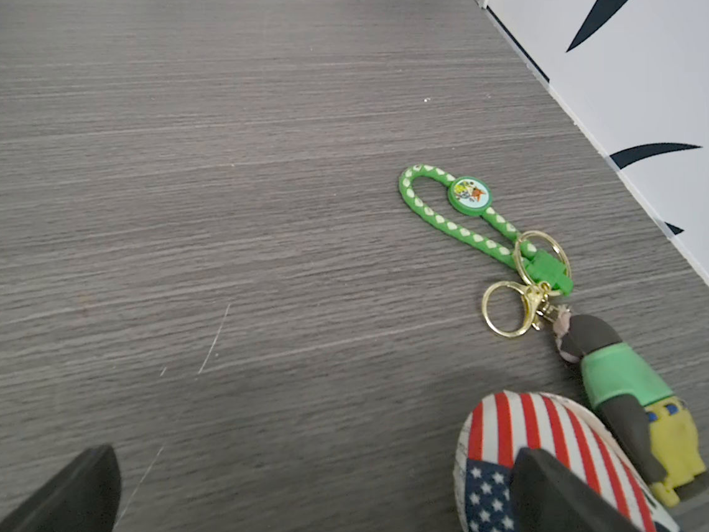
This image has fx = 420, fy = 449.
Identify whichever of the surface at (x=214, y=322) and the surface at (x=517, y=218) lies farther from the camera. Tell me briefly.
I'd go with the surface at (x=517, y=218).
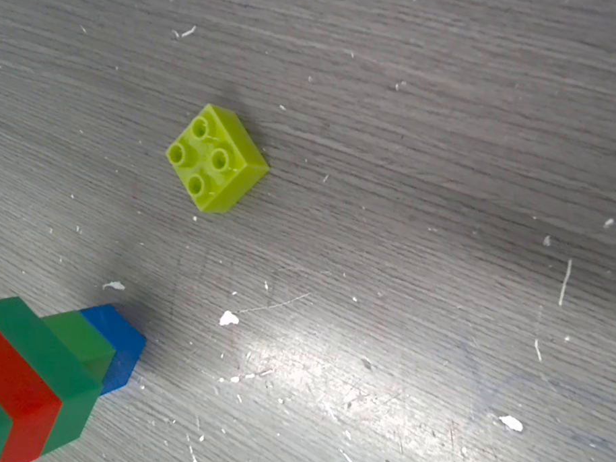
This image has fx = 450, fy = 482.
Identify whichever of the surface at (x=204, y=20) and the surface at (x=396, y=152) lies farther from the camera. Tell me briefly.
I'd go with the surface at (x=204, y=20).
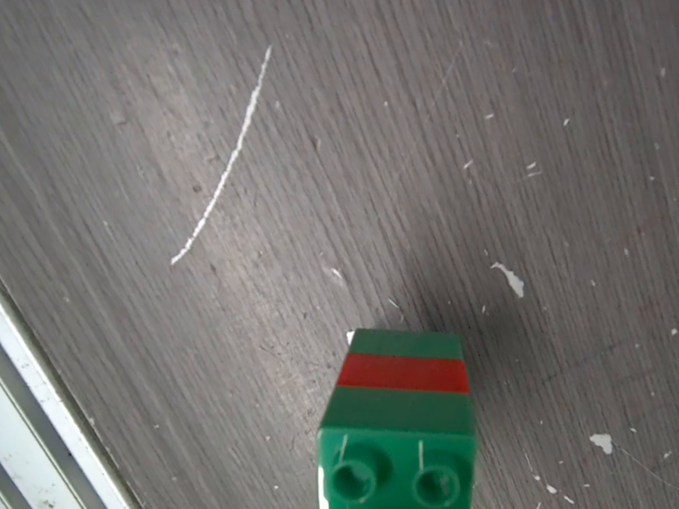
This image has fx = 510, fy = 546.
Identify whichever of the surface at (x=375, y=375) and the surface at (x=452, y=4) lies farther from the camera. Tell me briefly.
I'd go with the surface at (x=452, y=4).
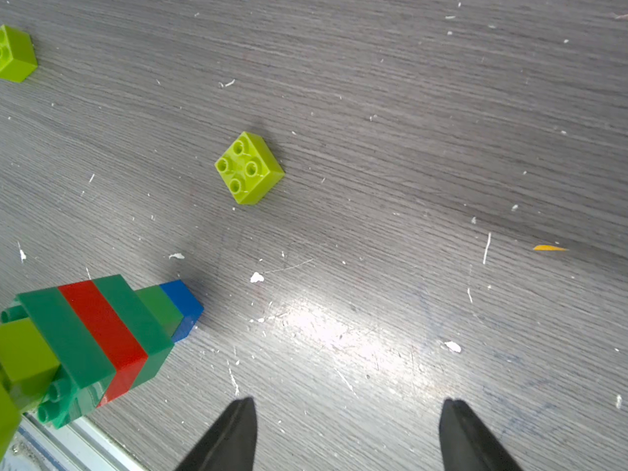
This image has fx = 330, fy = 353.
Identify whichever of the surface at (x=379, y=339) and the surface at (x=605, y=138) lies farther from the camera. Tell me briefly.
I'd go with the surface at (x=379, y=339).
